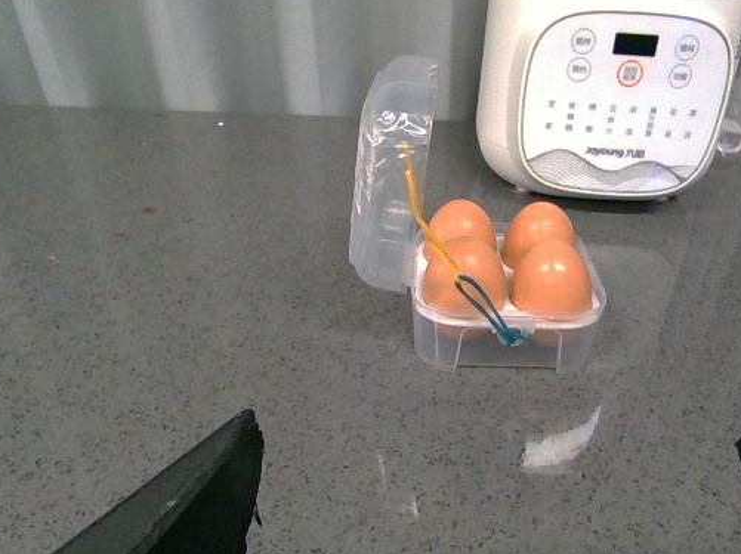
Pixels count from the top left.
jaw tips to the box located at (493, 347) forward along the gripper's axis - 17 centimeters
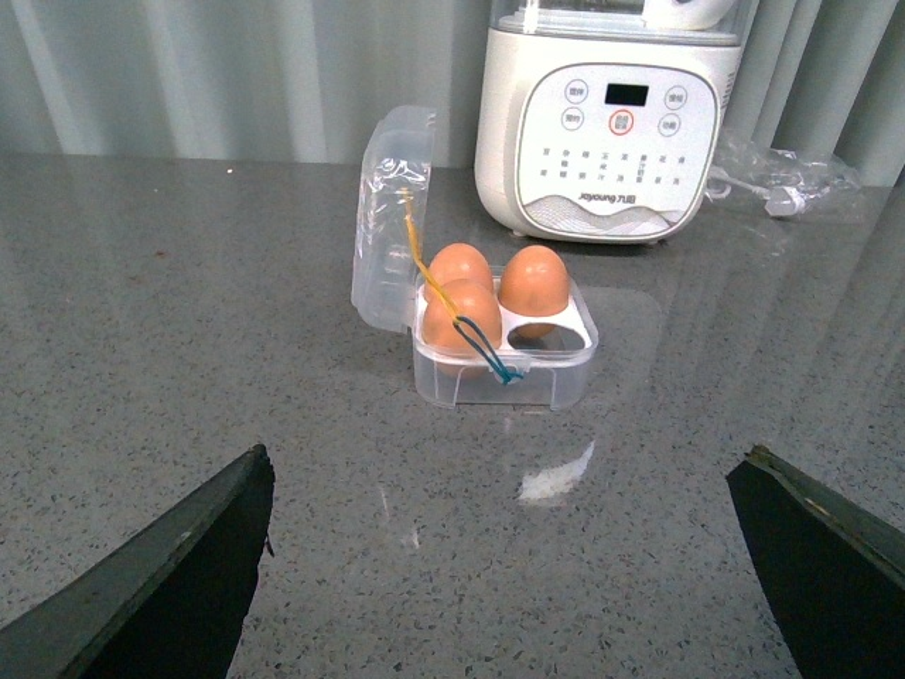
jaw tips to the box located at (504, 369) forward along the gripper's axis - 17 centimeters
